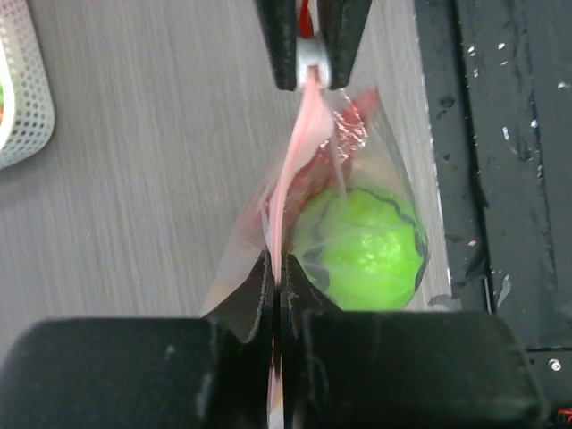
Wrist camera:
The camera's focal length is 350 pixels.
**Need depth of the spot at (69, 70) from the camera. In millimeters, please. Answer in a sentence.**
I'd say 452 mm.

**How much distance separates the camera from the spot at (410, 35)? In millimeters, please. Tell me briefly.**
Close to 372 mm.

**What depth does the camera see the spot at (544, 93) at? In millimeters, please. Answer in a sentence.**
The depth is 350 mm.

